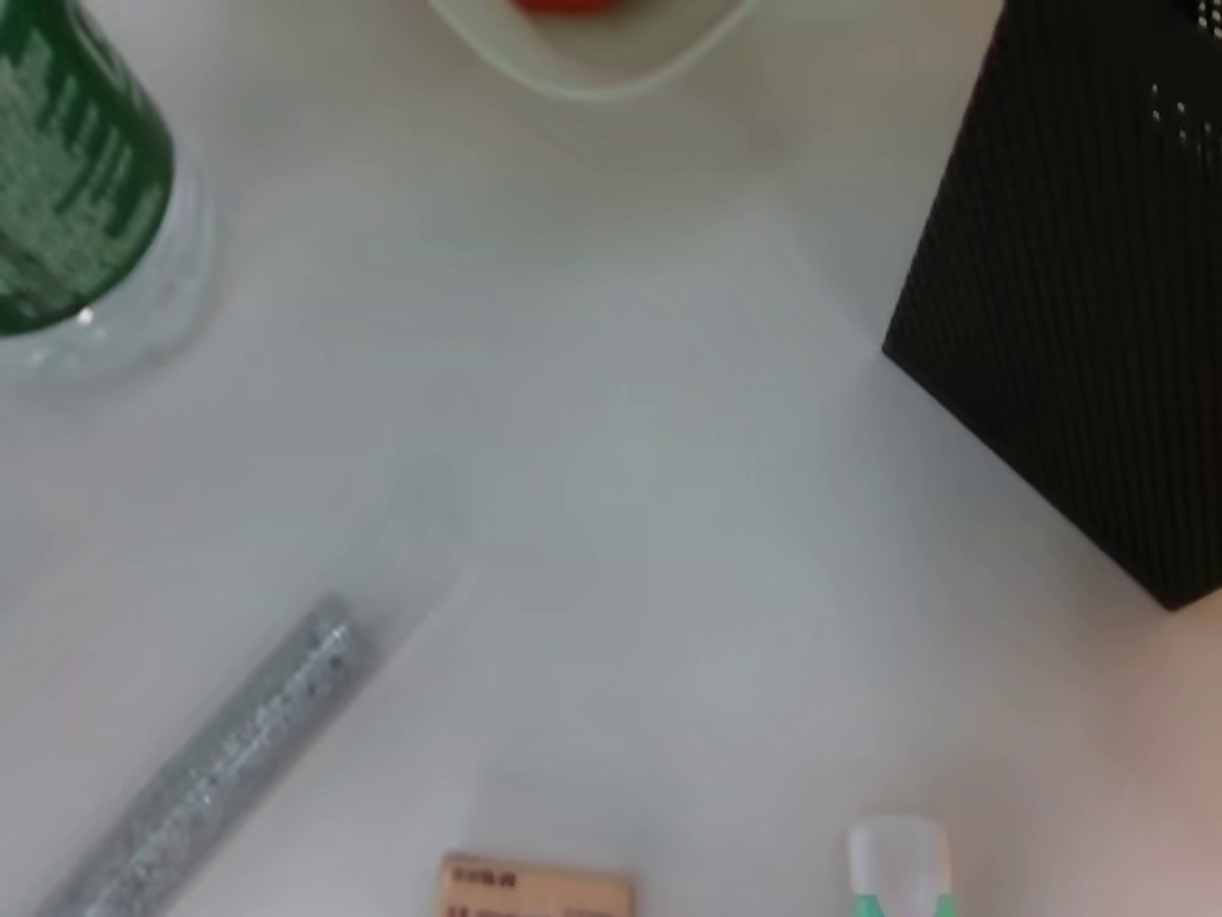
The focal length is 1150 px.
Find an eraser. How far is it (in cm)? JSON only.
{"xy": [478, 887], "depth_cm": 18.5}
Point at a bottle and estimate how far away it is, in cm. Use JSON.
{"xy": [104, 209], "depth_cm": 19.0}
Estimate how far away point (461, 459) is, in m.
0.219
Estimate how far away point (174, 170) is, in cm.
20.9
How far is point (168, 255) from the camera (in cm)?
21.0
